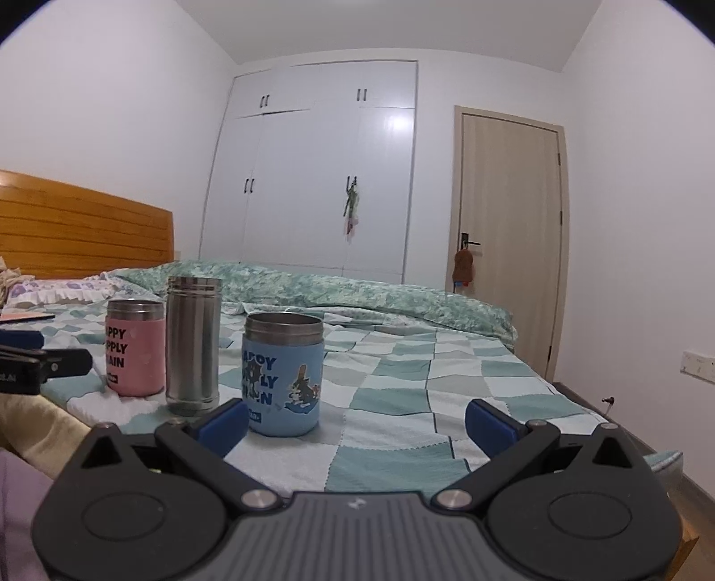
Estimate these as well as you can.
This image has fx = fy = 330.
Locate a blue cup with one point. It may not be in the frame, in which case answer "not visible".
(284, 373)

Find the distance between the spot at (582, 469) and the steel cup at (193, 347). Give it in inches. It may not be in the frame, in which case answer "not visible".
13.5

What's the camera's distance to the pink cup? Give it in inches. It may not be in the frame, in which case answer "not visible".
12.9

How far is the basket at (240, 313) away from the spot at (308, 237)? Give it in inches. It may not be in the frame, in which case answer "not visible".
not visible

